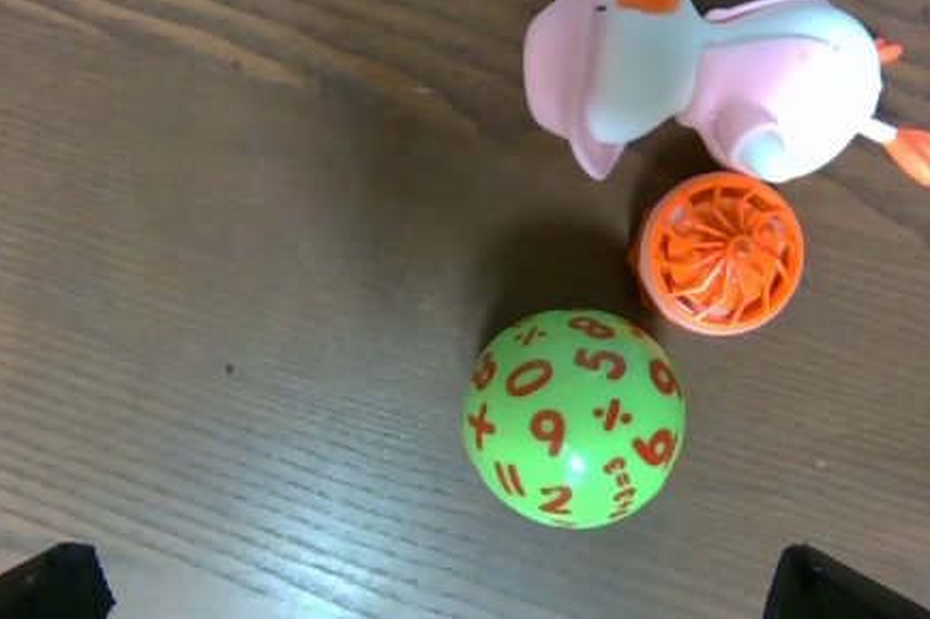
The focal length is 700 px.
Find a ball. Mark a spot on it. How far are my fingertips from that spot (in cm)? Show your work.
Where the fingertips would meet: at (416, 583), depth ≈ 9.5 cm
Ball: at (573, 429), depth ≈ 18.2 cm
Forward = object depth - fingertip depth = 18.2 - 9.5 = 8.7 cm
Right of the fingertips ≈ 4.0 cm
Down from the fingertips ≈ -1.0 cm
Total distance = √(forward² + right² + down²) = √(8.7² + 4.0² + (-1.0)²) = 9.6 cm
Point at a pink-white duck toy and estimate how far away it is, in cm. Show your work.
Location: (757, 71)
Opposite edges: (525, 62), (878, 71)
Size in the image = √((878 - 525)² + (71 - 62)²) = 353 px
Actual size ≈ 10.0 cm
Depth = focal length × actual size / size in the image = 700 × 10.0 / 353 = 19.8 cm
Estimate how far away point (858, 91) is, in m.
0.196
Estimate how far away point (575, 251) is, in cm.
24.5
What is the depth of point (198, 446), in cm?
25.0
